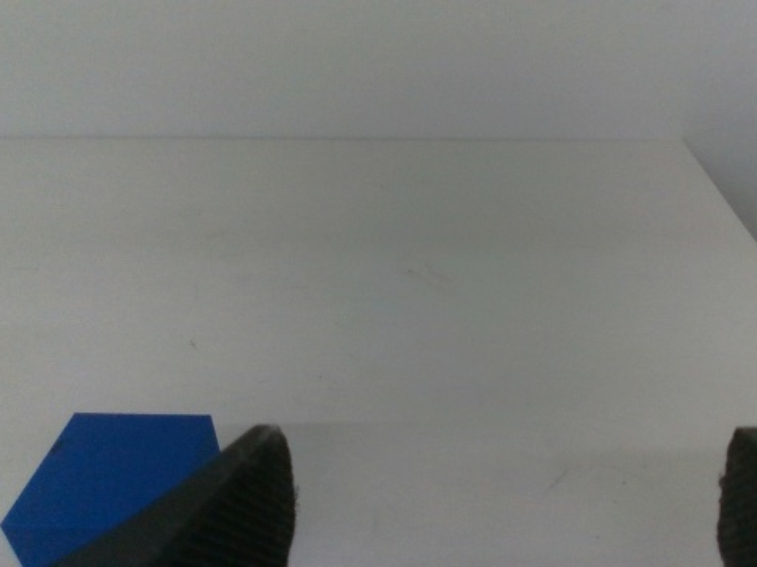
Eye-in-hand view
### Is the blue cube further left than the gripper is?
yes

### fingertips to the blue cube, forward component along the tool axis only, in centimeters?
Something like 11.0 cm.

